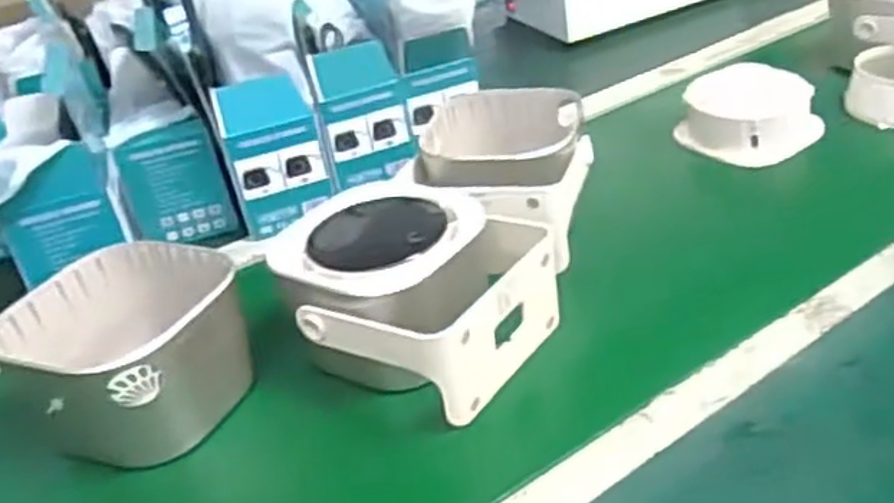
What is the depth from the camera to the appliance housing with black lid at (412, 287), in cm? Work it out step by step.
Opposite edges: (266, 265), (559, 267)
Real span across the line of sight ≈ 22.6 cm
Span in the image = √((559 - 266)² + (267 - 265)²) = 293 px
Focal length ≈ 900 px
Depth = focal length × real span / span in the image = 900 × 22.6 / 293 = 69.4 cm
